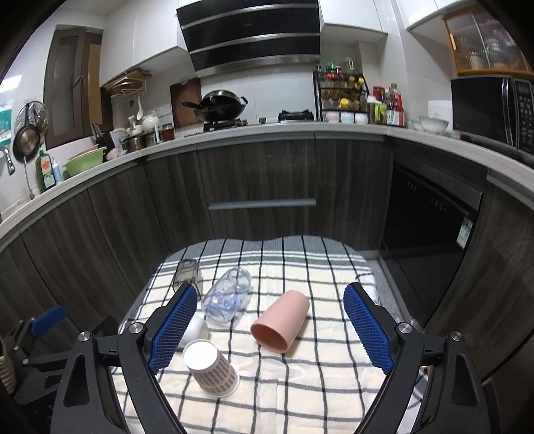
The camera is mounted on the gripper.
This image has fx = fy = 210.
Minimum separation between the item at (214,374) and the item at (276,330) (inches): 3 in
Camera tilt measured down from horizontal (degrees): 25°
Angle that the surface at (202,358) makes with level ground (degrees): 5°
